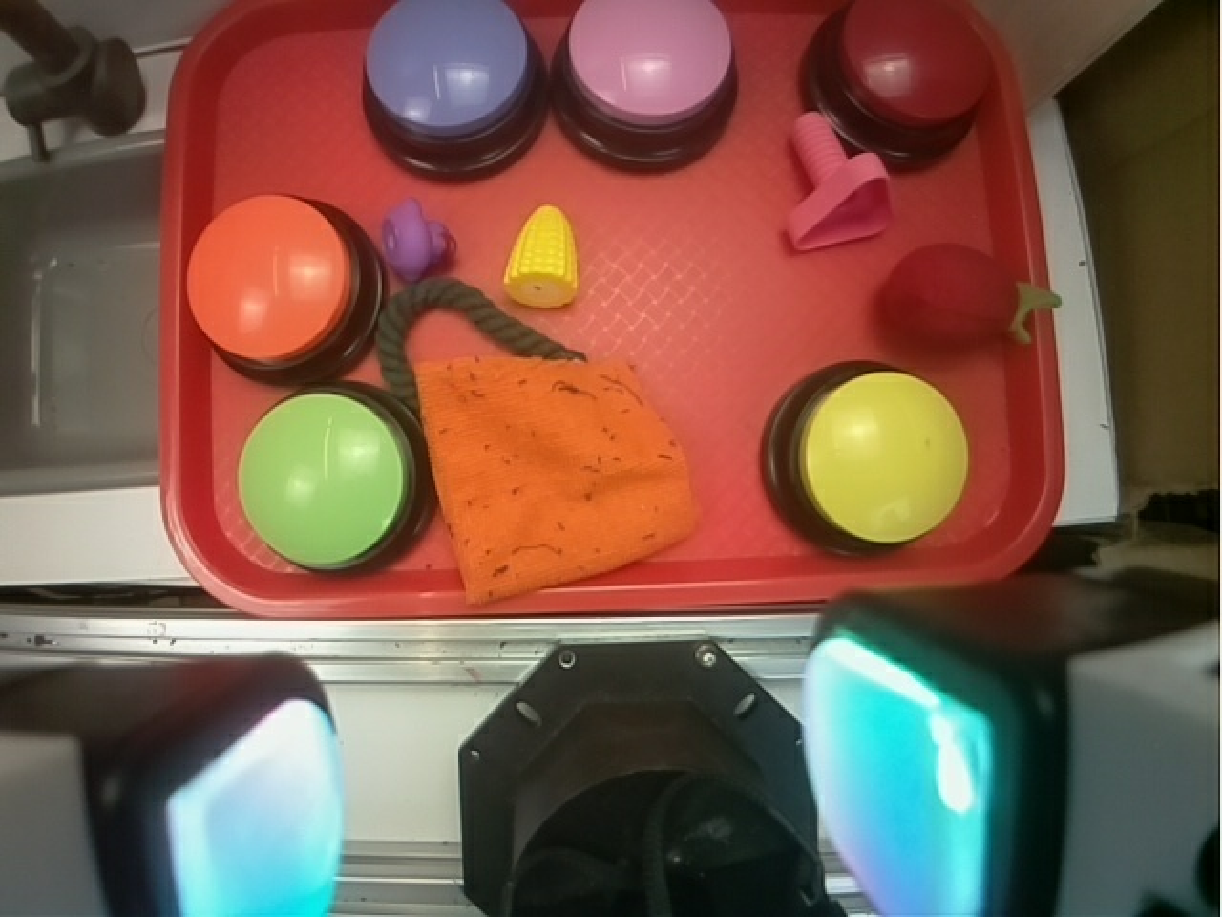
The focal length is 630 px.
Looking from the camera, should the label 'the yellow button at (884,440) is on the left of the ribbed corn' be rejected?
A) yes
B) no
A) yes
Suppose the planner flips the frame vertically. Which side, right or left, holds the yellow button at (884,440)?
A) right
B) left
A) right
